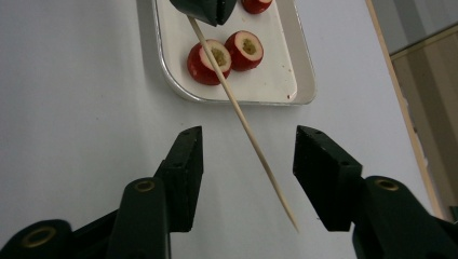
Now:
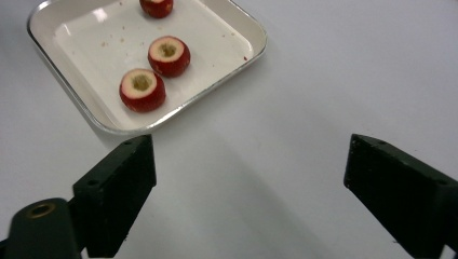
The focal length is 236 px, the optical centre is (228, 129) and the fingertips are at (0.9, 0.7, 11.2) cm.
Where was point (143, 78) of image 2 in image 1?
[220, 55]
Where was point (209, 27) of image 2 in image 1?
[277, 50]
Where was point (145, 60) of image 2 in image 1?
[224, 39]
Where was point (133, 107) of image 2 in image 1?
[195, 70]
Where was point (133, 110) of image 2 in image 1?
[191, 72]
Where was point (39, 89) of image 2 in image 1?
out of view
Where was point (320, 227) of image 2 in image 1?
out of view
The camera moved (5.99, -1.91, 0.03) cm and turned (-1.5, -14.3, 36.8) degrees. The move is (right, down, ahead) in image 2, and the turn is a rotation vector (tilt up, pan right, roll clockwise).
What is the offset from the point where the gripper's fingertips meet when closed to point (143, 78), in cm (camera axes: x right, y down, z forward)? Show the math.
Match in image 1: (220, 55)
Lens distortion: small
Without the rotation = (220, 55) rotated by (1.5, 14.3, -36.8) degrees = (230, 50)
Parallax in x = 230 − 143 = 87 px
Pixels from centre = 230 − 228 = 2 px
Depth = (focal length × move right − pixels from centre × move ahead) ÷ parallax = (236 × 5.99 − 2 × 0.03) ÷ 87 = (1413.64 − 0.06) ÷ 87 = 1413.58 ÷ 87 = 16.2 cm
Right of the camera = (x − centre x) × depth ÷ focal length = (143 − 228) × 16.2 ÷ 236 = -5.8 cm
Down from the camera = (y − centre y) × depth ÷ focal length = (78 − 129) × 16.2 ÷ 236 = -3.5 cm
Offset = (right, down, depth) − fingertips = (-5.8, -3.5, 16.2) − (0.9, 0.7, 11.2) = (-6.7, -4.2, 5.0) cm
Is that point where the fingertips would close? no
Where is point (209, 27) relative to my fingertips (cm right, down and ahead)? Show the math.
Match in image 1: (277, 50)
Lens distortion: small
Without the rotation = (277, 50) rotated by (1.5, 14.3, -36.8) degrees = (274, 5)
Parallax in x = 274 − 209 = 65 px
Pixels from centre = 274 − 228 = 46 px
Depth = (focal length × move right − pixels from centre × move ahead) ÷ parallax = (236 × 5.99 − 46 × 0.03) ÷ 65 = (1413.64 − 1.38) ÷ 65 = 1412.26 ÷ 65 = 21.7 cm
Right of the camera = (x − centre x) × depth ÷ focal length = (209 − 228) × 21.7 ÷ 236 = -1.7 cm
Down from the camera = (y − centre y) × depth ÷ focal length = (27 − 129) × 21.7 ÷ 236 = -9.4 cm
Offset = (right, down, depth) − fingertips = (-1.7, -9.4, 21.7) − (0.9, 0.7, 11.2) = (-2.6, -10.1, 10.5) cm
Is that point where the fingertips would close? no
